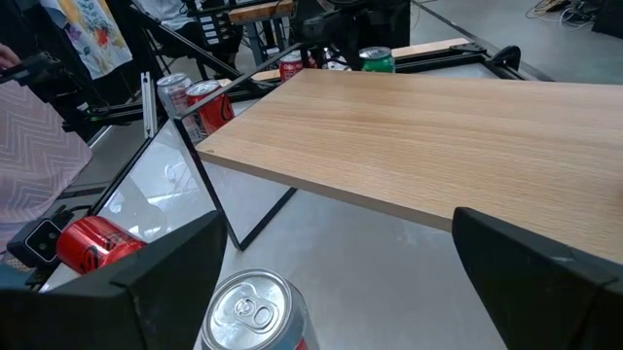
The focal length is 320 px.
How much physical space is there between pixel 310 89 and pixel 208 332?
0.860 feet

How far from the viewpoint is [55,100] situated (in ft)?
2.41

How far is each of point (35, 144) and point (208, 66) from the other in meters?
2.19

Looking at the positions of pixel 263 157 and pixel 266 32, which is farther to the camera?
pixel 266 32

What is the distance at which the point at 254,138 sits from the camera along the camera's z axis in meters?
0.29

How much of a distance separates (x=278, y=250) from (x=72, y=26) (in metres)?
3.09

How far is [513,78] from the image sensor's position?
588mm

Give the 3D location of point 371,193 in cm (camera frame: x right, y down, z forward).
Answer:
(3.8, 1.2, 20.4)

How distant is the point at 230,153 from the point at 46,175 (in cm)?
257.2

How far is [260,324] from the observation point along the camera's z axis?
173 mm

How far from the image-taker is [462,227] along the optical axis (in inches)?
4.11

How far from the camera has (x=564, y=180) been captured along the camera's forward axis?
18.5 centimetres

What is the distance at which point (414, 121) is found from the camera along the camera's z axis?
0.870ft

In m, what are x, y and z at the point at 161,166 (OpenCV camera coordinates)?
(-0.273, -0.016, 0.573)

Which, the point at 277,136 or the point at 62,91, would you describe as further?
the point at 62,91

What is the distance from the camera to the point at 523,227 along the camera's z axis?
6.47 inches

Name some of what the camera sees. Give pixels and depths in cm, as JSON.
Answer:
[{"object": "silver-topped can", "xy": [249, 310], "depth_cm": 18.0}]

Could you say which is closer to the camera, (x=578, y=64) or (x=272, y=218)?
(x=272, y=218)
